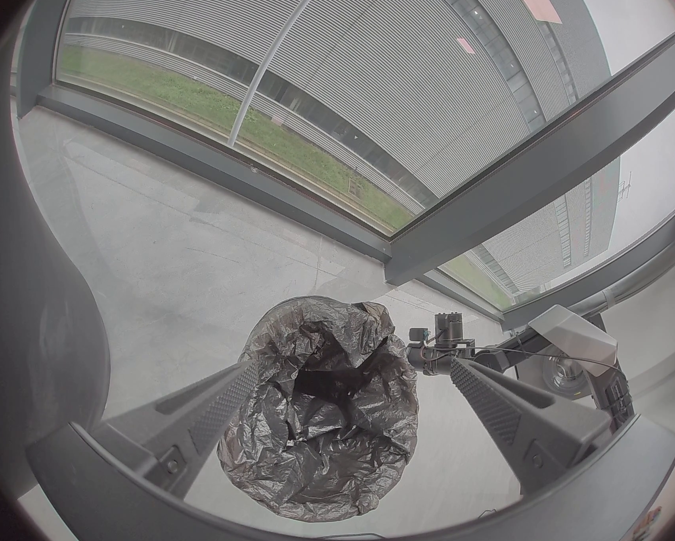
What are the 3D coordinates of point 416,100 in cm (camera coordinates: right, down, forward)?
(17.3, -37.9, 35.4)

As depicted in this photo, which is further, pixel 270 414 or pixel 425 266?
pixel 425 266

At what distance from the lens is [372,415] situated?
9.44 inches

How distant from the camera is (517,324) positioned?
1303mm

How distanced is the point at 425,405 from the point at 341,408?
47.4 cm

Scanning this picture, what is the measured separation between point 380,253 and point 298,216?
303 mm

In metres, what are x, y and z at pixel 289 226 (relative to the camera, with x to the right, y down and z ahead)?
(-0.134, -0.122, 0.559)

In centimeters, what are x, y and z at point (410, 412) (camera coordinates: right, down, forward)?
(9.3, 18.8, 23.2)

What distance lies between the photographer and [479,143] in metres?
0.413

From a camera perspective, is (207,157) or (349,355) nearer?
(349,355)

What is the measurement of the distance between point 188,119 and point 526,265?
160.3 cm

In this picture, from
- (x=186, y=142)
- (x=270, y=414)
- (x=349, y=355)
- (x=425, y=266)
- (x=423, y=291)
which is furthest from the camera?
(x=423, y=291)

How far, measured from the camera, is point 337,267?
603 mm

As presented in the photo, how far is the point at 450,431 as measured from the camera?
1.891ft

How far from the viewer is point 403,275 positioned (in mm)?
665

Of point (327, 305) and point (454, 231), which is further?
point (454, 231)

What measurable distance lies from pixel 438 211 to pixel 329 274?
39.8cm

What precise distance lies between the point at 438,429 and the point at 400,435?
543 millimetres

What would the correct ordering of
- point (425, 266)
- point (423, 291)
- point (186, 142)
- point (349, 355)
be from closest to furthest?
point (349, 355)
point (186, 142)
point (425, 266)
point (423, 291)

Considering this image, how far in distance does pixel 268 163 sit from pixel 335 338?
507mm

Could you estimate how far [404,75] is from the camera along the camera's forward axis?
12.18 inches

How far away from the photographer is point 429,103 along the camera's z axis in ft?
1.163

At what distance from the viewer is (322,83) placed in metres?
0.340
